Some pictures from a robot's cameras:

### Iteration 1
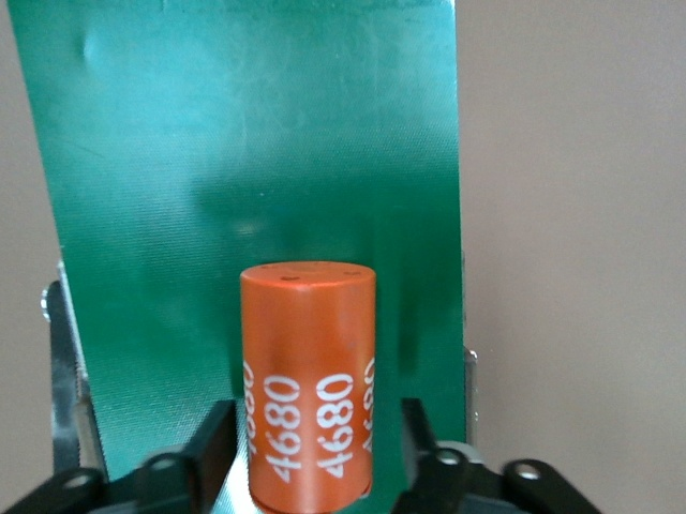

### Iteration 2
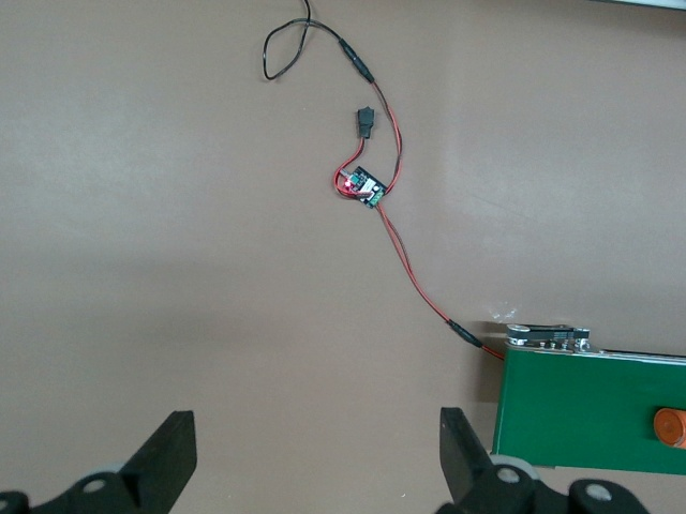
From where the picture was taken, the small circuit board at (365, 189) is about 55.0 cm away.
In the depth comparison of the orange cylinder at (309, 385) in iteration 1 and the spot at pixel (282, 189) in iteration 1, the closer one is the orange cylinder at (309, 385) in iteration 1.
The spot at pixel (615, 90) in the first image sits 23.5 cm from the camera.
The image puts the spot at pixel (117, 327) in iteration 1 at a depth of 15.4 cm.
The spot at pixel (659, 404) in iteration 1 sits 27.6 cm from the camera.
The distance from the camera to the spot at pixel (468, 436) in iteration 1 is 18.0 cm.
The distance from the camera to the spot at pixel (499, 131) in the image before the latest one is 23.1 cm.
